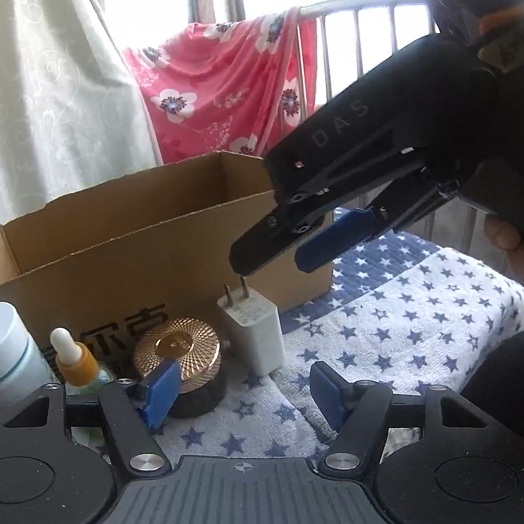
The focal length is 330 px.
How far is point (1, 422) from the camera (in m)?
0.063
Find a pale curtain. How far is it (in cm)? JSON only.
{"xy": [2, 131], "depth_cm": 64.7}
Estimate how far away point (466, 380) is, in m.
0.191
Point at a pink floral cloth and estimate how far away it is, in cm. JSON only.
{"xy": [227, 87], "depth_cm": 116.3}
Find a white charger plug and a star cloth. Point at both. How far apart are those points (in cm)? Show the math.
White charger plug: at (253, 329), depth ≈ 20.6 cm
Star cloth: at (421, 316), depth ≈ 24.6 cm
Difference across the image ≈ 14.4 cm
Depth difference = 24.6 - 20.6 = 4.0 cm
Distance = √(difference across the image² + depth difference²) = √(14.4² + 4.0²) = 14.9 cm
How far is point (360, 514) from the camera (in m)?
0.044
